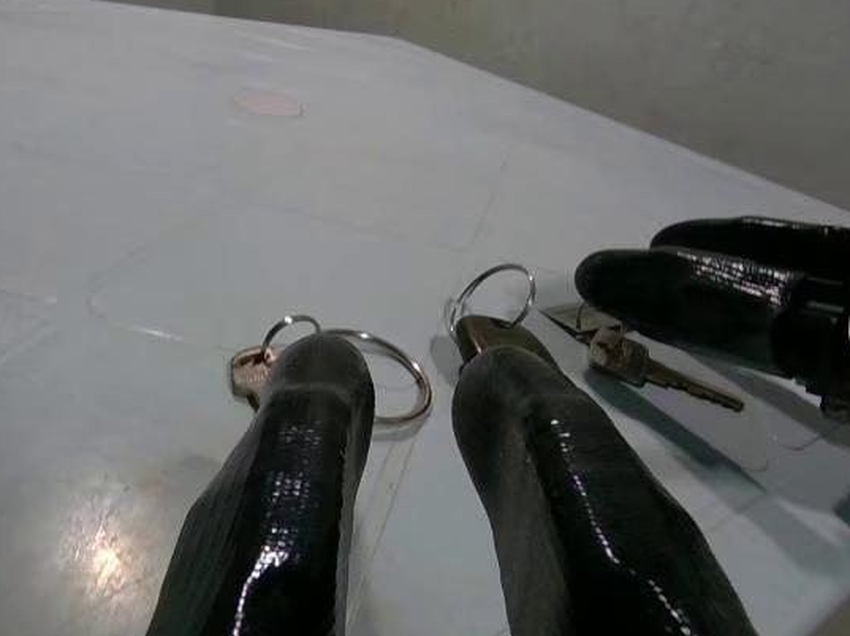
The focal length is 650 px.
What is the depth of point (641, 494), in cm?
6.5
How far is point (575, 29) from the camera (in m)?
0.856
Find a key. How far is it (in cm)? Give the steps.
Position in the image: (616, 356)
Opposite edges: (591, 342), (741, 410)
Apparent size = sqrt((741 - 591)^2 + (410 - 342)^2) = 165 px
Real size ≈ 5.2 cm
Distance = focal length * real size / apparent size = 650 * 5.2 / 165 = 20.5 cm
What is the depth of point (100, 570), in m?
0.120
